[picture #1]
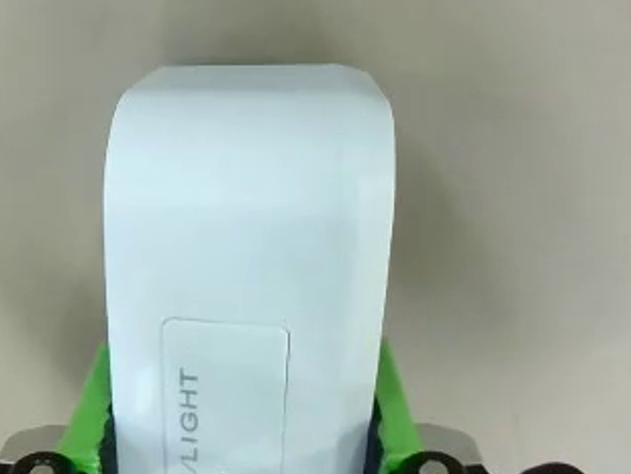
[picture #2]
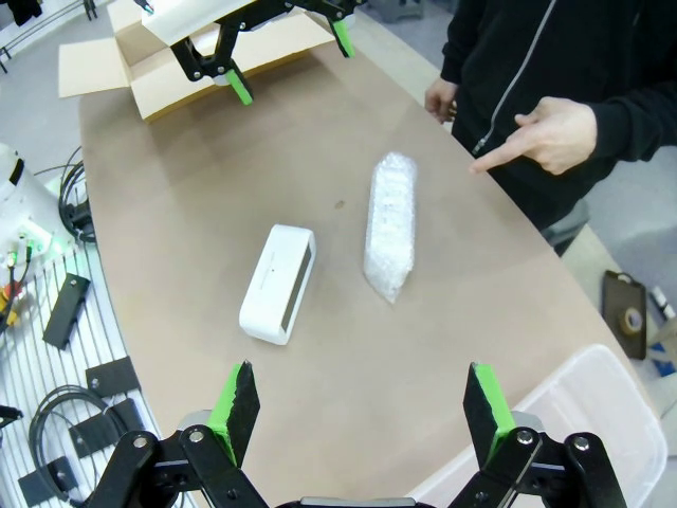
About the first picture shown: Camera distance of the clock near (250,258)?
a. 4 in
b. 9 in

a

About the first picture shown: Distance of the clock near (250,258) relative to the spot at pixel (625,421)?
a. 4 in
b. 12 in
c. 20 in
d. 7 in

d

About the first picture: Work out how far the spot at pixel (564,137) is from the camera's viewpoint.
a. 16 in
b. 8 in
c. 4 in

b

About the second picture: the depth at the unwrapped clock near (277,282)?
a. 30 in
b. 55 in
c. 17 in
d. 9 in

c

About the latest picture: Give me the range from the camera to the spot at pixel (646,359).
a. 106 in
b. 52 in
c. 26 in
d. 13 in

b

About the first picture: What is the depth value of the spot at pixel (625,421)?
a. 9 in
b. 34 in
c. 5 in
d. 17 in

a

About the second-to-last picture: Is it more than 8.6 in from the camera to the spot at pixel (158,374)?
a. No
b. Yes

a

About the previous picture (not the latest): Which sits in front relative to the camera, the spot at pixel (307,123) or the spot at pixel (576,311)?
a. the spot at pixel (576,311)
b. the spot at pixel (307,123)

b

